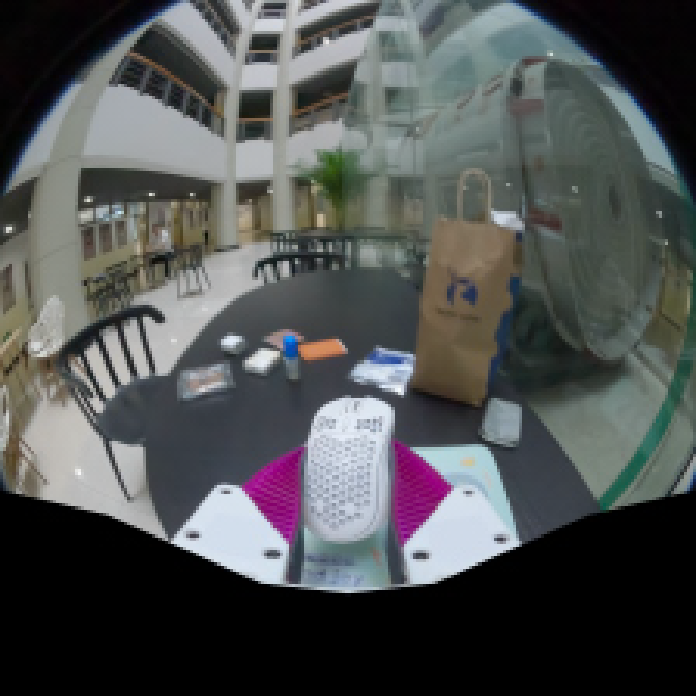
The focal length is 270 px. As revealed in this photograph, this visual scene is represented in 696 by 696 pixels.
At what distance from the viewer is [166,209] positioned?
5.167 meters

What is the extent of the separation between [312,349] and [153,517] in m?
1.137

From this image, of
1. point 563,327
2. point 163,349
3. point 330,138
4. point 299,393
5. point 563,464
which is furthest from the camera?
point 330,138

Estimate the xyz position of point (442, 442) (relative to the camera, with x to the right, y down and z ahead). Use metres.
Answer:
(0.131, 0.133, 0.347)

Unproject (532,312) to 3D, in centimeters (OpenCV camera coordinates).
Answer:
(100.3, -18.9, 122.5)

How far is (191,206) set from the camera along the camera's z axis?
6.115 metres

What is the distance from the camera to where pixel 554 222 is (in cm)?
81.7

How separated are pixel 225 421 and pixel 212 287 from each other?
4.361 m

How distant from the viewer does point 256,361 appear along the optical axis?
20.37 inches

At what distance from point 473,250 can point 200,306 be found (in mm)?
3688

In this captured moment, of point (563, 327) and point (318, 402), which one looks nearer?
point (318, 402)

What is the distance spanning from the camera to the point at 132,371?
92.6 cm

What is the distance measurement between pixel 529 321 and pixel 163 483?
1612 millimetres

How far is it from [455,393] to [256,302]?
2.353 feet

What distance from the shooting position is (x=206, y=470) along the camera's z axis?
295 mm

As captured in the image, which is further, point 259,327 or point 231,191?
point 231,191

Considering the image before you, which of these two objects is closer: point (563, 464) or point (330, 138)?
point (563, 464)

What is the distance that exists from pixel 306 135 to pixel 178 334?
236.60 inches

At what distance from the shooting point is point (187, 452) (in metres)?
0.318

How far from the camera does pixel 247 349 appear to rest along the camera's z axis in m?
0.593

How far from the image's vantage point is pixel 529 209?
3.031 feet

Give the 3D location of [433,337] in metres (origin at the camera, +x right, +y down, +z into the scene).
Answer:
(0.128, -0.015, 0.398)

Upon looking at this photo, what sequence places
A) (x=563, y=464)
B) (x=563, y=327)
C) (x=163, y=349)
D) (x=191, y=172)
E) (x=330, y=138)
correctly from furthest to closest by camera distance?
(x=330, y=138) → (x=191, y=172) → (x=163, y=349) → (x=563, y=327) → (x=563, y=464)
